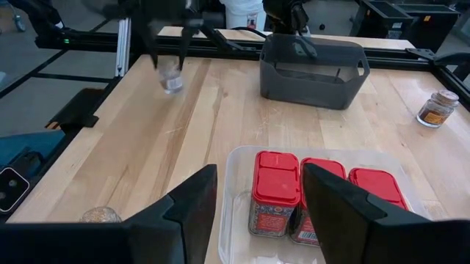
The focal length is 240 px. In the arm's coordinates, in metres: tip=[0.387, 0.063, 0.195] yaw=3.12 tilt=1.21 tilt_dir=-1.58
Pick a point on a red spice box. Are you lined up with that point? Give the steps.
Red spice box: at (276, 178)
Going straight down, the gripper lands: below the image
Error right in the image ≈ 0.029 m
Error up in the image ≈ 0.083 m
Image right, in the arm's axes = (cos(yaw), sin(yaw)) = (cos(3.12), sin(3.12)) = (-1.000, 0.022)
Image up, in the arm's axes = (-sin(yaw), cos(yaw)) = (-0.022, -1.000)
Move = error right × image right + error up × image up = 0.029 × (-1.000, 0.022) + 0.083 × (-0.022, -1.000) = (-0.031, -0.082) m
Target = tip + move = (0.387, 0.063) + (-0.031, -0.082) = (0.356, -0.019) m
Distance to move = √((-0.031)² + (-0.082)²) = 0.088 m
Lined up (within 0.02 m)? 0.088 ≥ 0.02, so no
